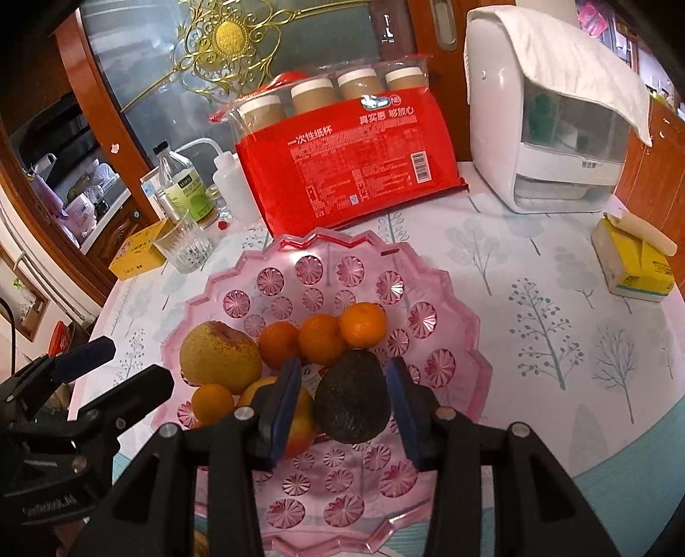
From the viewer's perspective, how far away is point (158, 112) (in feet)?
1.13

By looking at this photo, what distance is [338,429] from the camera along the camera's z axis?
0.537ft

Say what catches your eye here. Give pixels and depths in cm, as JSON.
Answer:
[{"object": "avocado", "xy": [351, 396], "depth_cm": 16.8}]

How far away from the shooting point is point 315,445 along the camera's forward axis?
19.8 cm

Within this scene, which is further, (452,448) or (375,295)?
(375,295)

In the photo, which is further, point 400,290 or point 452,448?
point 400,290

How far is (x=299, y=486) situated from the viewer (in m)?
0.16

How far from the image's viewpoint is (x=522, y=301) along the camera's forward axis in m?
0.23

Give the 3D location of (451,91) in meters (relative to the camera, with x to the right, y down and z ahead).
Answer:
(0.183, -0.343, 0.314)

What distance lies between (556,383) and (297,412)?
0.23m

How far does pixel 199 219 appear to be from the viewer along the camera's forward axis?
1.445 ft

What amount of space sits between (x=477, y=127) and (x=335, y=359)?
379 mm

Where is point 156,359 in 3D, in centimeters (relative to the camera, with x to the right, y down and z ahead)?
(-26.8, 9.2, 29.7)

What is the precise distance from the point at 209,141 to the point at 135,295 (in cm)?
32.8

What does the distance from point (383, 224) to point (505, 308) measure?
195 millimetres

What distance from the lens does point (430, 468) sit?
65 millimetres

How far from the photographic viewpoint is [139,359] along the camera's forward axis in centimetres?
30.3

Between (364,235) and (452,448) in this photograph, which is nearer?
(452,448)
